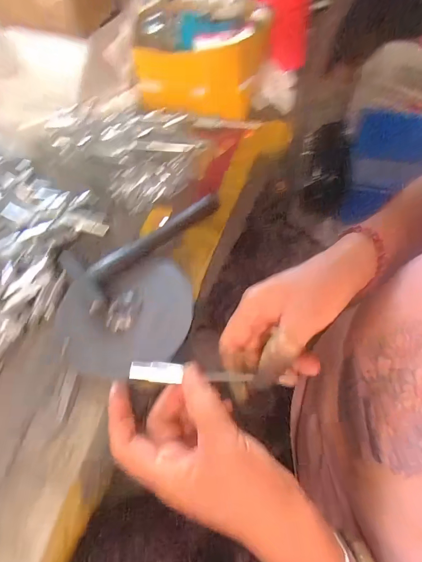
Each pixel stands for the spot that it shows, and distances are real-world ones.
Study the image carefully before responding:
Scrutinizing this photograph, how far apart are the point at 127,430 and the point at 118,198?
26.4 cm

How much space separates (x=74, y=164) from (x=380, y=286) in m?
0.402

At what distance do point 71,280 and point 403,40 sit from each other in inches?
59.23

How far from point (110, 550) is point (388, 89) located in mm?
1648

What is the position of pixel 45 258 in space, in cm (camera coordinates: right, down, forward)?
(-16.5, -2.2, 33.3)

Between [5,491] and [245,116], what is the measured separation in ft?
1.610

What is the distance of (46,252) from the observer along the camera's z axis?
1.116 feet

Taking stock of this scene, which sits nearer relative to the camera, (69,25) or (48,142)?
(48,142)

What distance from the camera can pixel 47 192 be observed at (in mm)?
413

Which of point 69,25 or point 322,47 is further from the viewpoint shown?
point 322,47

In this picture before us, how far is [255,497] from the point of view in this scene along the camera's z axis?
208mm

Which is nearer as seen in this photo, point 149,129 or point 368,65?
point 149,129

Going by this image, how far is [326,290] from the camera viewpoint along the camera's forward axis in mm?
272

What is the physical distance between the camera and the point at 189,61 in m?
0.402

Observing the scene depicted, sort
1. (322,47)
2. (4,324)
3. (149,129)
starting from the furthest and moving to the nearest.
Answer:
1. (322,47)
2. (149,129)
3. (4,324)

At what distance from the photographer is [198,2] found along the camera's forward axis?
0.458 metres

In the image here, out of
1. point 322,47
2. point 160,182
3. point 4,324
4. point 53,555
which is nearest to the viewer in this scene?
point 53,555

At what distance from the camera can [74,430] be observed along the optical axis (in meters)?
0.264

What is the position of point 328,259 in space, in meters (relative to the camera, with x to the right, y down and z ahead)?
(0.101, -0.019, 0.290)

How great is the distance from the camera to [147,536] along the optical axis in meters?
0.318

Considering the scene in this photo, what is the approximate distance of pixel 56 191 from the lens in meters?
0.415

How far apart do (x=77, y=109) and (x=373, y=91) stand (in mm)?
1242

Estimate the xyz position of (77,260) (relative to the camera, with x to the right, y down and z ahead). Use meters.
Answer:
(-0.136, -0.021, 0.342)
